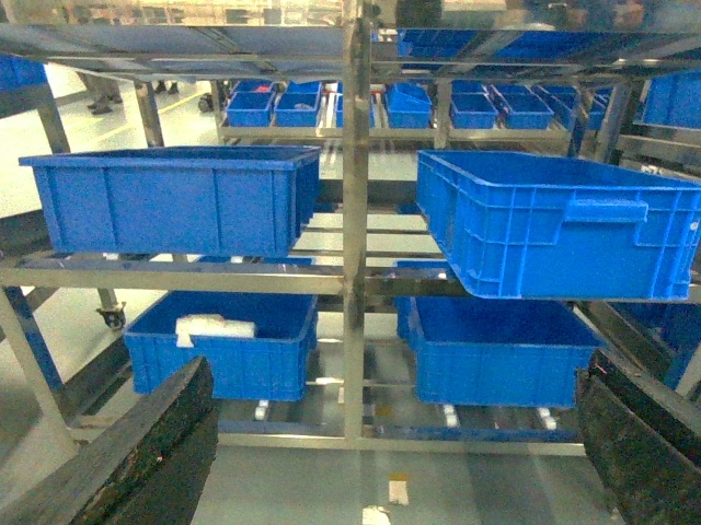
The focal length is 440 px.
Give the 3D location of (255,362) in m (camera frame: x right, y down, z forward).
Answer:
(-0.244, 0.209, 1.029)

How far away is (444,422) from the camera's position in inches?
41.35

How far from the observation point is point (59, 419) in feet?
3.211

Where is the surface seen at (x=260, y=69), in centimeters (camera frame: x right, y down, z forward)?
(-23.9, -48.4, 104.5)

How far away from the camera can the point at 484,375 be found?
1.024 meters

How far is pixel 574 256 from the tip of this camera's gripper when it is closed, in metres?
0.581

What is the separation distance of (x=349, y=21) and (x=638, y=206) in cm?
45.3

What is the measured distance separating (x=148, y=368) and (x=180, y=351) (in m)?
0.099

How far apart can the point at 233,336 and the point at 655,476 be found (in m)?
1.008

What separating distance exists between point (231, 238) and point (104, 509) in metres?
0.770

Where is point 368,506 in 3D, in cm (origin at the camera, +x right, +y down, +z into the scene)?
(1.9, 59.8, 112.3)

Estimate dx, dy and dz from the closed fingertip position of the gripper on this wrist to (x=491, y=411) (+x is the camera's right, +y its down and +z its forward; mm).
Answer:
(347, 358, 1107)

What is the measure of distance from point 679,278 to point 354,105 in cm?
52.9

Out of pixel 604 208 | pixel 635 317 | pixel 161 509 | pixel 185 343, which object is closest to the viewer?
pixel 161 509

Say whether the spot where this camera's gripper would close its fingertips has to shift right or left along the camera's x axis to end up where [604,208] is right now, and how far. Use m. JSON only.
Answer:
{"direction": "right", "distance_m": 0.300}

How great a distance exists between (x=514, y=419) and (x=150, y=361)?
3.027ft

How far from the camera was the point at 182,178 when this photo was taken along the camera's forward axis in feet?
2.515

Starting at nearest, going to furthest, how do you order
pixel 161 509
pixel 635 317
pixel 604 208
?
pixel 161 509 → pixel 604 208 → pixel 635 317

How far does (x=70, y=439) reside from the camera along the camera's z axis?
3.322 feet

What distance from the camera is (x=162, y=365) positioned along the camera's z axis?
1.044 metres

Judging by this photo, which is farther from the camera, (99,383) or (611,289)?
(99,383)

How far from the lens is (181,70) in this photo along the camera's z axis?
1045mm

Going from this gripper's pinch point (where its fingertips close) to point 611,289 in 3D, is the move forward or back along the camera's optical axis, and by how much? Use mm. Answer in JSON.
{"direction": "forward", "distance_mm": 528}

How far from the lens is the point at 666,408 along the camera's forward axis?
0.079 metres

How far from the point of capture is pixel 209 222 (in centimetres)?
79.4

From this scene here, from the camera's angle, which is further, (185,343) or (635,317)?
(635,317)

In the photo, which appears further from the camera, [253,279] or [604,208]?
[253,279]
